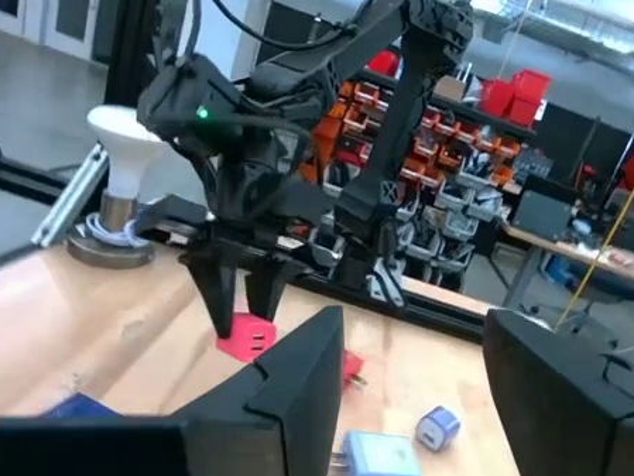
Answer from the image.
Question: how far is the spot at (408, 52) from the spot at (568, 208) in real life
Answer: 71.0 inches

Question: Can you tell if the spot at (408, 52) is more than 44 inches away from the camera?
Answer: no

Question: Guess how far the spot at (572, 156) is from the lens.
Answer: 178.2 inches

Question: Tell me the distance from the viewpoint to the spot at (562, 139).
Answer: 178.0 inches

Question: Depth comparison between the spot at (127, 360) and the spot at (315, 408): which is farther?
Answer: the spot at (127, 360)

